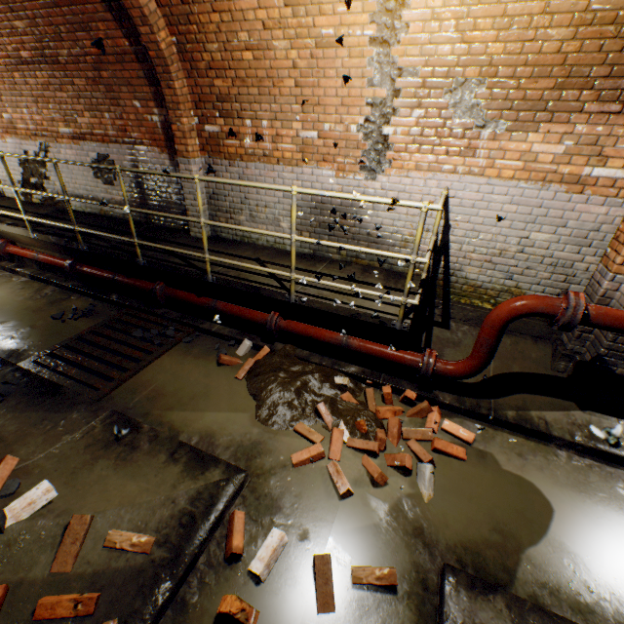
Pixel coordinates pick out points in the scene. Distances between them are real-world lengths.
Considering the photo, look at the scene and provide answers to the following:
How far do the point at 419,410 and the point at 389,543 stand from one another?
1.42 metres

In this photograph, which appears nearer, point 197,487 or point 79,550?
point 79,550

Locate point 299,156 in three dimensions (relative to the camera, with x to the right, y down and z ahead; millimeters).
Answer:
(-172, -2196, 4406)

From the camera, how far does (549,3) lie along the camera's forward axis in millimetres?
2676

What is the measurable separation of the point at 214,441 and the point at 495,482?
272 centimetres

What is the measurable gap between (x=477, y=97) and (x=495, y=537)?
4.19 meters

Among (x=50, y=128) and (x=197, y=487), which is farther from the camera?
(x=50, y=128)

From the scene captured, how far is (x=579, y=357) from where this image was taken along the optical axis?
3.69m

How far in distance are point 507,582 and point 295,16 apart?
18.2 feet

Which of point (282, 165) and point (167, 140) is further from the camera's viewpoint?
point (167, 140)

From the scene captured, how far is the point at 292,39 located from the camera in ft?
11.8

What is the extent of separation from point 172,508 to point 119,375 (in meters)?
2.03

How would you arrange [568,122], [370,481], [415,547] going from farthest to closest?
1. [568,122]
2. [370,481]
3. [415,547]

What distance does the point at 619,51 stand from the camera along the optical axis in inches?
108

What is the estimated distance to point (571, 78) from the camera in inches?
117

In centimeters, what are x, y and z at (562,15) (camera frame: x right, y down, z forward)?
(217, -257, 271)

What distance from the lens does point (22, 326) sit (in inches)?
185

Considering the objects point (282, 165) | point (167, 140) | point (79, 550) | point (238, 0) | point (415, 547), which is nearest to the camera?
point (79, 550)

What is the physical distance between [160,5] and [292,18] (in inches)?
68.5

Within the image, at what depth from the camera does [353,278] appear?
148cm

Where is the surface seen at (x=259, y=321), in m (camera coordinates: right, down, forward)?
(-0.72, 0.13, 4.28)

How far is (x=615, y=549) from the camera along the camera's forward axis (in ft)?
8.13

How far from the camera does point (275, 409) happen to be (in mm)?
3420
